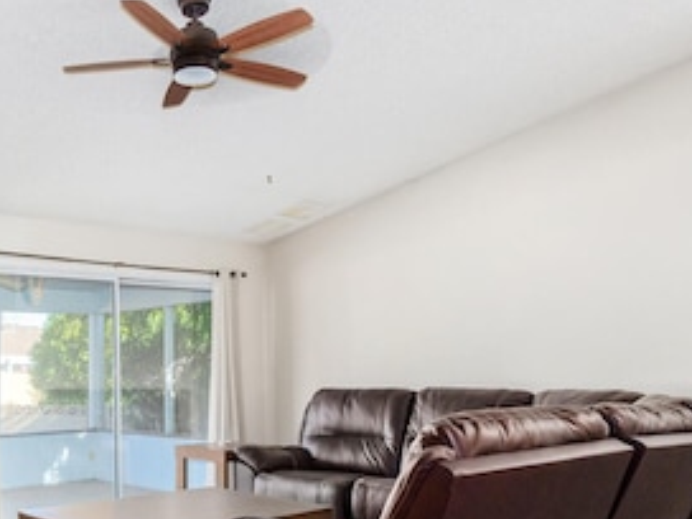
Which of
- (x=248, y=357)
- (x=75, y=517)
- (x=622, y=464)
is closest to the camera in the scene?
(x=622, y=464)

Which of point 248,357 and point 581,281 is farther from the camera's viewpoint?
point 248,357

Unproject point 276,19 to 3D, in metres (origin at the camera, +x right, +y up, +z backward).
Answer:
(-0.27, 0.85, -2.91)

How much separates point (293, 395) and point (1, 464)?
8.90 feet

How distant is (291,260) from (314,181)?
134cm

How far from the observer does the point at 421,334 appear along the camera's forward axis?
601 cm

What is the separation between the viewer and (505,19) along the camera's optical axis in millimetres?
4154

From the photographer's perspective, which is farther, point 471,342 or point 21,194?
point 471,342

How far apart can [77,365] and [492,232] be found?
3.15 meters

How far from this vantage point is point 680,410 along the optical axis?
3224 millimetres

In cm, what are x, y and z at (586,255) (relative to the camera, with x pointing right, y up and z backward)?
(145, -1, -531)

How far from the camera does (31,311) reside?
529 centimetres

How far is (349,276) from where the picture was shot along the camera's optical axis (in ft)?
21.4

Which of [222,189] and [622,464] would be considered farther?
[222,189]

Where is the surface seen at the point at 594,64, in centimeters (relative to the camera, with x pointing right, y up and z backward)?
(132, 106, -490)

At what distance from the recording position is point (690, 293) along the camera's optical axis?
4.89m

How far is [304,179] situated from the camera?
5721 mm

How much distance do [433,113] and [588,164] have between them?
105cm

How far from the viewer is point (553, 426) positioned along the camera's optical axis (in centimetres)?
246

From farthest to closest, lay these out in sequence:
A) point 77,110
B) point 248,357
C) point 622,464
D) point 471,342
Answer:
1. point 248,357
2. point 471,342
3. point 77,110
4. point 622,464

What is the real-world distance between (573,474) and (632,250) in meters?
2.96

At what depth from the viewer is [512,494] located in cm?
223

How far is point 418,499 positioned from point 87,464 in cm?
422
